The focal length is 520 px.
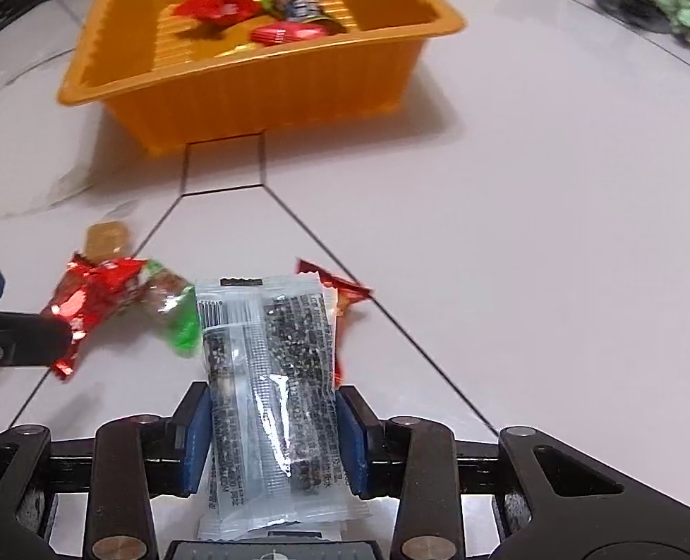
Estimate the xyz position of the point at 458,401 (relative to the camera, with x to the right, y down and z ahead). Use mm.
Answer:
(46, 48, 204)

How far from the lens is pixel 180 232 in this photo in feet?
0.85

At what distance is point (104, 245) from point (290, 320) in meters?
0.14

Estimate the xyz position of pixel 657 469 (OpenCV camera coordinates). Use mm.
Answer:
(132, 77, 181)

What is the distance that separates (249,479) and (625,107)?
33.7 centimetres

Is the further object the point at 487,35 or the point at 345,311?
the point at 487,35

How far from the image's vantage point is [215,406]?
0.441 ft

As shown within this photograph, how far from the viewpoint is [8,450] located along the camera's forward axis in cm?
7.4

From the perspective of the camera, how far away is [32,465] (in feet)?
0.23

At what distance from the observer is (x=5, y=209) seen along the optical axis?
0.28 metres

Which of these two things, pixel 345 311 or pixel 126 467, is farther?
pixel 345 311

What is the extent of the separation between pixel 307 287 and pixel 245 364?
1.25 inches

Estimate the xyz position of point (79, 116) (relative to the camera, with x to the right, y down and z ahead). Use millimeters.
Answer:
(-188, -119, 331)

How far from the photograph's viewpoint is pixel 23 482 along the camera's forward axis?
64mm

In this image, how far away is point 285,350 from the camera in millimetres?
145

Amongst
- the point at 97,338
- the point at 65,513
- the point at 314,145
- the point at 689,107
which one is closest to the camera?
the point at 65,513

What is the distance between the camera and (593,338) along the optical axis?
217 millimetres

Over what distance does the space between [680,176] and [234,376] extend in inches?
11.49

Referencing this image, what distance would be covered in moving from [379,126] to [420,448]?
24.6cm

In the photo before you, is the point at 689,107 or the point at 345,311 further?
the point at 689,107

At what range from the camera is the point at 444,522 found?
6.6 cm

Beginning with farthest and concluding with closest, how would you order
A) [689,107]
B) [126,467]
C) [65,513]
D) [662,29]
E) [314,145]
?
1. [662,29]
2. [689,107]
3. [314,145]
4. [65,513]
5. [126,467]

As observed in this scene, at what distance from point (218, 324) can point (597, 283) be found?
0.18 meters
